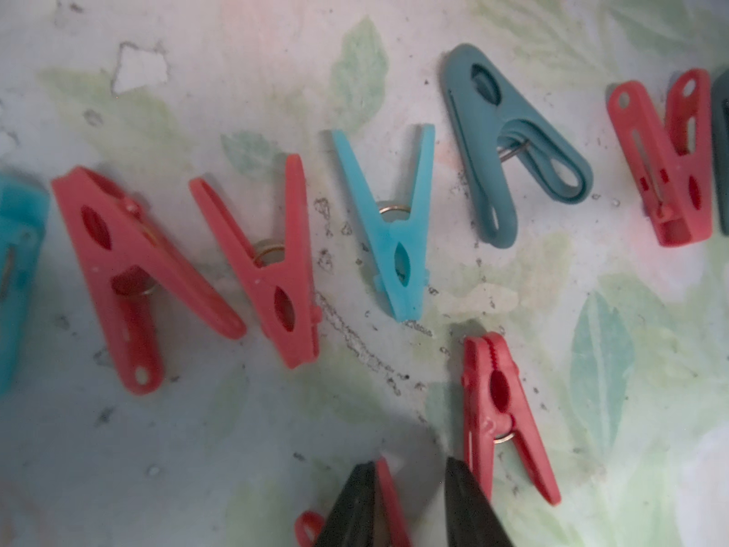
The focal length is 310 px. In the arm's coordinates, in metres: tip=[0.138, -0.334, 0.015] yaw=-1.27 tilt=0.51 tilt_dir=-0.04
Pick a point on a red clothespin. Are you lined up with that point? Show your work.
Red clothespin: at (395, 513)
Spot straight below the gripper: (408, 459)
Offset right in the image ≈ -0.004 m
Offset up in the image ≈ -0.014 m
Image right, in the arm's axes = (cos(yaw), sin(yaw)) = (cos(-1.27), sin(-1.27)) = (0.296, -0.955)
Image up, in the arm's axes = (-sin(yaw), cos(yaw)) = (0.955, 0.296)
Move = offset right · image right + offset up · image up = -0.004 · (0.296, -0.955) + (-0.014) · (0.955, 0.296) = (-0.015, 0.000) m
Target = tip + move = (0.138, -0.334) + (-0.015, 0.000) = (0.123, -0.334) m
Distance to move = √((-0.015)² + 0.000²) = 0.015 m
Lined up (within 0.02 m)? 0.015 < 0.02, so yes
